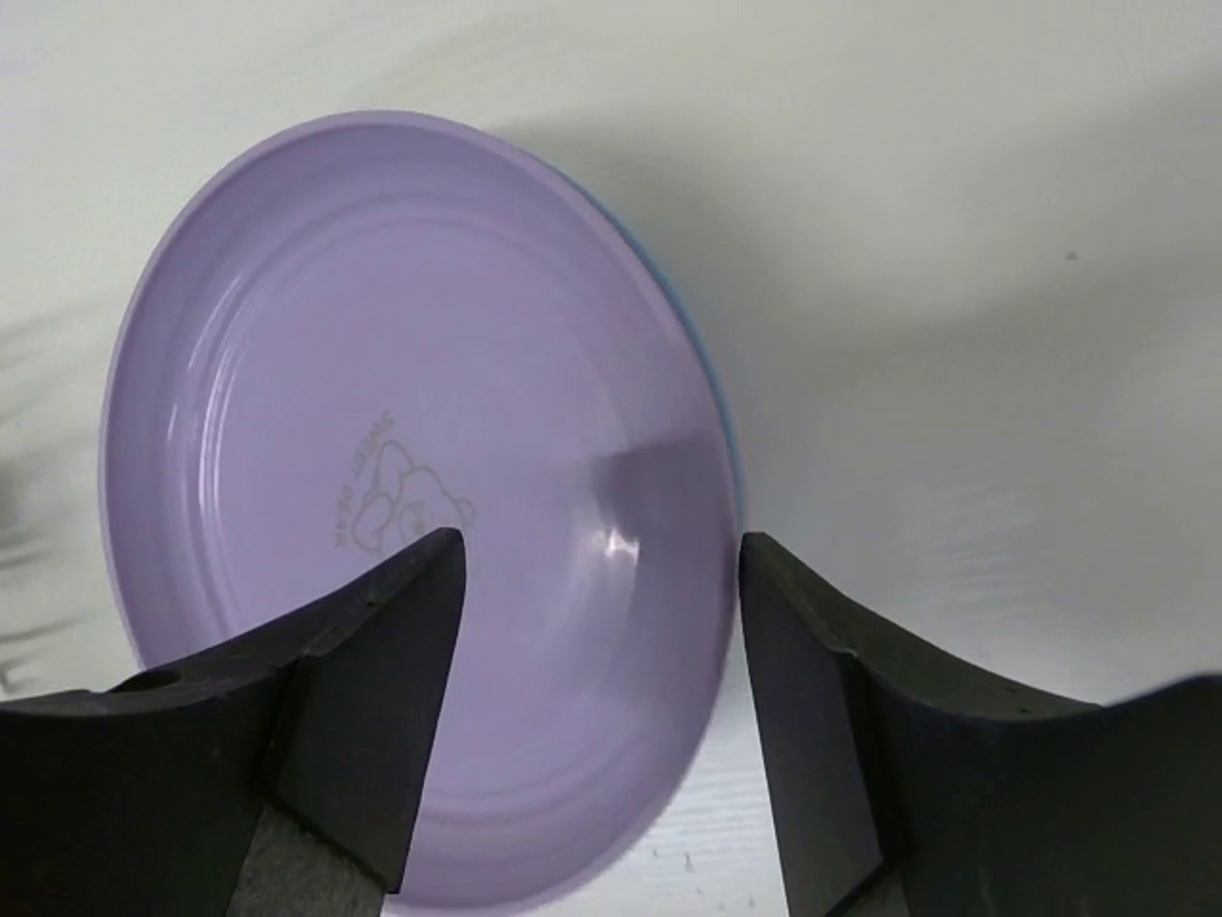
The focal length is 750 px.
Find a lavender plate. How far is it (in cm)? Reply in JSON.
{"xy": [392, 335], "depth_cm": 20.4}
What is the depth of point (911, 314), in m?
0.204
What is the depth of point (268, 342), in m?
0.213
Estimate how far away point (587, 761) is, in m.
0.188
